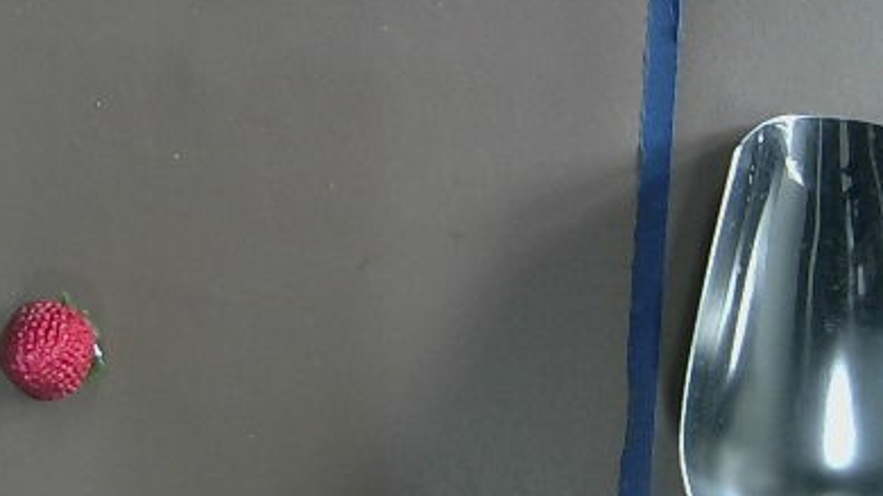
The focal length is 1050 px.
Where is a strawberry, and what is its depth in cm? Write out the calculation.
Position in the image: (50, 352)
Edges: (14, 383), (84, 312)
Span in pixels = √((84 - 14)² + (383 - 312)²) = 100 px
Physical span ≈ 3.2 cm
Depth = focal length × physical span / span in pixels = 1050 × 3.2 / 100 = 33.6 cm
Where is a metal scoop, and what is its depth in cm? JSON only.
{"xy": [854, 406], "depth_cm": 30.9}
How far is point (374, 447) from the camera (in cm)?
34.9
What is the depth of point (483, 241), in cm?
34.4
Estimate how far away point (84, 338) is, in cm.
34.3
